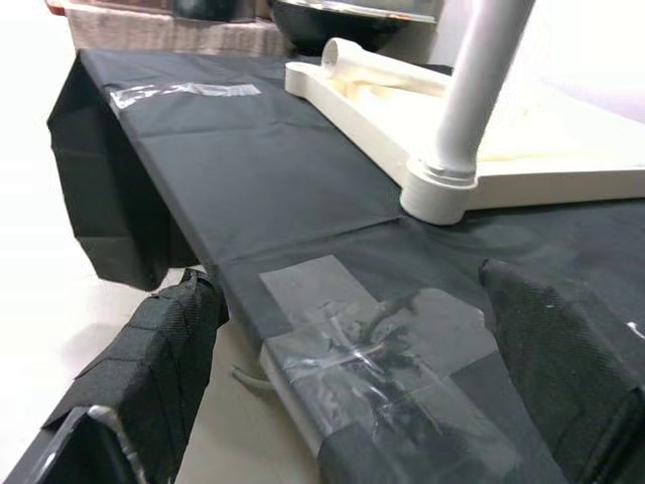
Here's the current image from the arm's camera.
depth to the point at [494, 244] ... 303 mm
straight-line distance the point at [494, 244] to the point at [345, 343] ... 160 mm
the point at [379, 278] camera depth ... 249 mm
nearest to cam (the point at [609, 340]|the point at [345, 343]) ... The point at [609, 340]
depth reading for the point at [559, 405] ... 73 mm
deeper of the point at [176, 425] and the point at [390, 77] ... The point at [390, 77]
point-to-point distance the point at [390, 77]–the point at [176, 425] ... 507 mm
